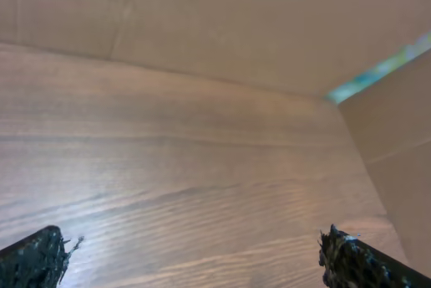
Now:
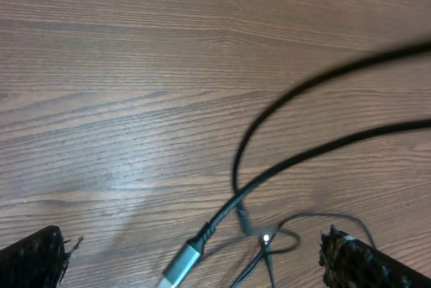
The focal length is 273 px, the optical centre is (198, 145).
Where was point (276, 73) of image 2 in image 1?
[209, 170]
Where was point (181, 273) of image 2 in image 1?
out of view
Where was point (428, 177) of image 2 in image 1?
hidden
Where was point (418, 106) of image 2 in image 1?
[334, 190]
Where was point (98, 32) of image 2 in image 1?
[45, 142]
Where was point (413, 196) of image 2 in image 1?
hidden
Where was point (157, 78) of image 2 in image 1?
[100, 181]
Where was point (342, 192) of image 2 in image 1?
[277, 277]
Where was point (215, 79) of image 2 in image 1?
[155, 178]
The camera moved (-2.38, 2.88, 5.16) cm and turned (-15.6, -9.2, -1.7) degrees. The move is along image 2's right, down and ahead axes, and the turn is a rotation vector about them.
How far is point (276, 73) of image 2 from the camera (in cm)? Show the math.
Match in image 1: (209, 170)
Lens distortion: small
Without the rotation = (209, 170) rotated by (15.6, 9.2, 1.7) degrees = (255, 96)
Shift in y = 96 - 73 = 23 px
Pixels from centre = 96 - 145 = -49 px
Depth = (focal length · move down - pixels from centre · move ahead) / shift = (273 · 2.88 - (-49) · 5.16) / 23 = (786.24 - (-252.84)) / 23 = 1039.08 / 23 = 45.2 cm
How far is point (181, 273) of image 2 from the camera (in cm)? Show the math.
Match in image 1: out of view, so can't triangulate
Depth by eye ≈ 33.7 cm
